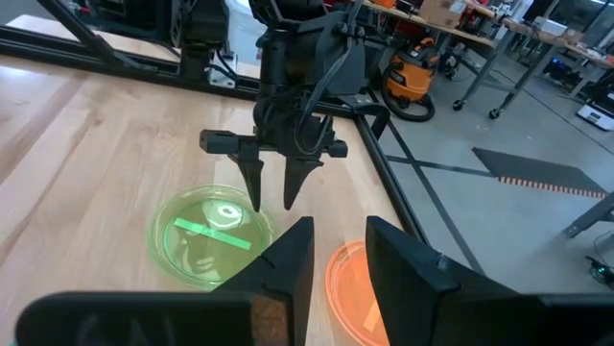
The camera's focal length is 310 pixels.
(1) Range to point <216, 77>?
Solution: about 636 mm
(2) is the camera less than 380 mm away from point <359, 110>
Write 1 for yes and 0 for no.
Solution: 0
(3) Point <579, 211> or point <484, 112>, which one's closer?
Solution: point <579, 211>
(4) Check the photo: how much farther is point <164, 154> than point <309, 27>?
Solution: about 162 mm
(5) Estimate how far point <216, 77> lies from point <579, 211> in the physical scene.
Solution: about 3161 mm
